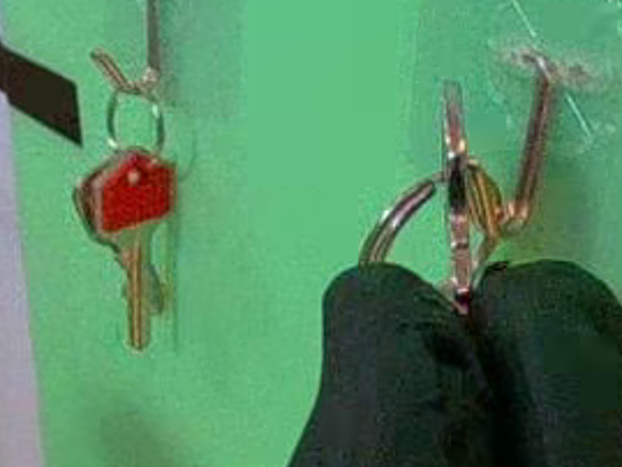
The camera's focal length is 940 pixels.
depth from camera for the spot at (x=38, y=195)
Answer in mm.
282 millimetres
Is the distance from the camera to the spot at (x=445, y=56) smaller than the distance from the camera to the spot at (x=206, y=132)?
yes
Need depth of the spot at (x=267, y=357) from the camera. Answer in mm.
199 millimetres
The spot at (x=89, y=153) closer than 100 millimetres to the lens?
no
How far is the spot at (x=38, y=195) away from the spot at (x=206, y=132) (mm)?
105 millimetres
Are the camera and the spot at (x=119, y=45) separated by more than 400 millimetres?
no
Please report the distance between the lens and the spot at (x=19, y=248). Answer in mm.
312 millimetres
